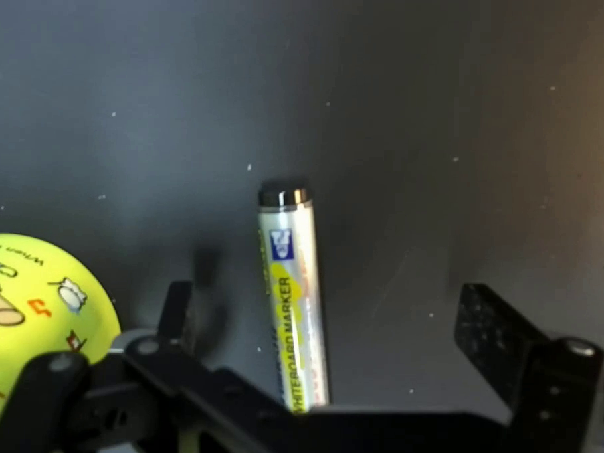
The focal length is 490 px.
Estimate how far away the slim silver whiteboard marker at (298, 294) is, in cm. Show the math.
Physical span ≈ 1.8 cm
Edge pixels: (269, 297), (320, 293)
Span in the image = √((320 - 269)² + (297 - 293)²) = 51 px
Depth = focal length · physical span / span in the image = 490 · 1.8 / 51 = 17.3 cm
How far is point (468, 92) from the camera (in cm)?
16.1
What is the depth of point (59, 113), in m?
0.169
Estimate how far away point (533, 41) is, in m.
0.156
